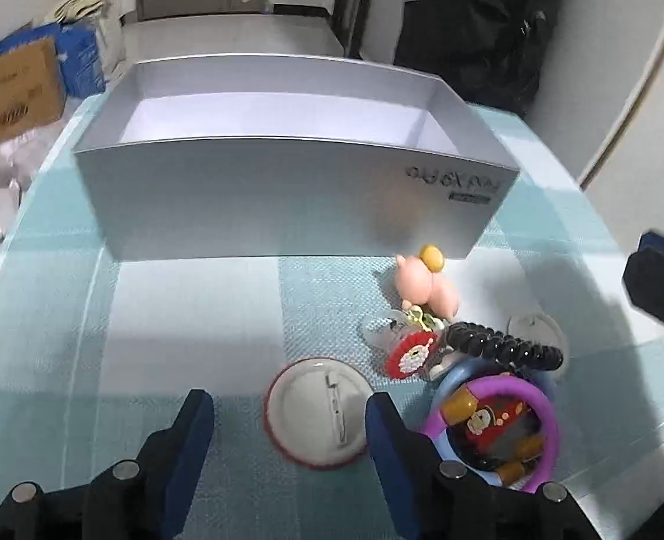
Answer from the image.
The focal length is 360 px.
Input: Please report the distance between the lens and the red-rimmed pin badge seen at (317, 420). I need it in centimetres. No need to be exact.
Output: ~12 centimetres
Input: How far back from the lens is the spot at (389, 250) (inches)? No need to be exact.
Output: ~7 inches
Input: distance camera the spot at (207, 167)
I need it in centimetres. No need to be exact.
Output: ~12 centimetres
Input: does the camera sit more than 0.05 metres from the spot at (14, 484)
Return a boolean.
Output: true
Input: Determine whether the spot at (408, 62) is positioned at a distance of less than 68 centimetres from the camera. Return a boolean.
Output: true
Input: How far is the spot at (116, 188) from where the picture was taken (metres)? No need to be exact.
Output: ~0.11 metres
